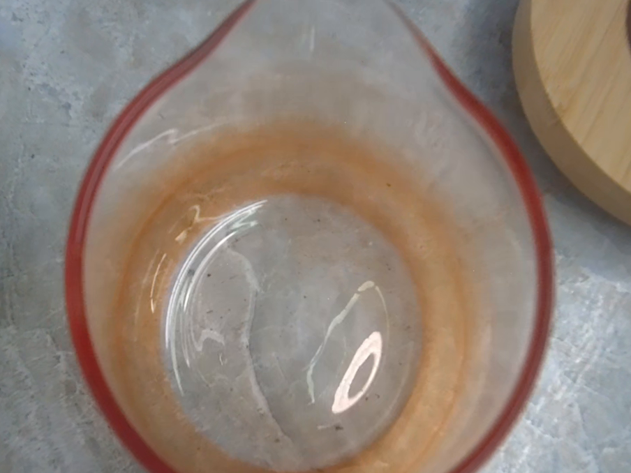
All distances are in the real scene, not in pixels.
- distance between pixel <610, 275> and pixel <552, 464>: 61mm.
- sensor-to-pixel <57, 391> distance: 142mm.
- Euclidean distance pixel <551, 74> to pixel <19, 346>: 187mm.
